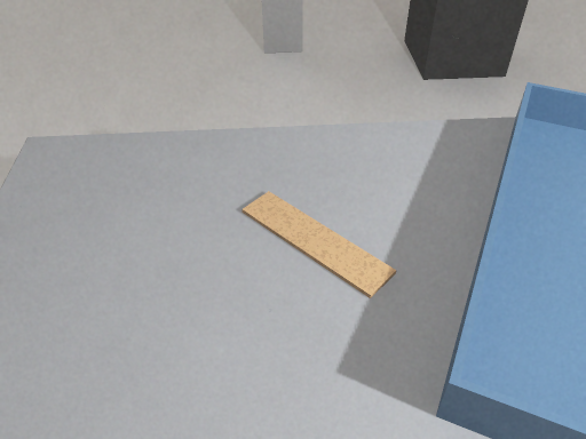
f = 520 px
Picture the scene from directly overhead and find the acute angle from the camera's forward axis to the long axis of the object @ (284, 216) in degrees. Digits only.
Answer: 47
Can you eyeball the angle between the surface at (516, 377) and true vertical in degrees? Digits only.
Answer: 90
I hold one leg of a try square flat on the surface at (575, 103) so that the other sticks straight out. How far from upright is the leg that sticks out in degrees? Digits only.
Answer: 90
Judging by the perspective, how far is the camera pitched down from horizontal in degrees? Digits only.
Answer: 44
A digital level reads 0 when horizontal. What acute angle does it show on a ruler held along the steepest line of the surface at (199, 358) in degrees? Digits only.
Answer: 0
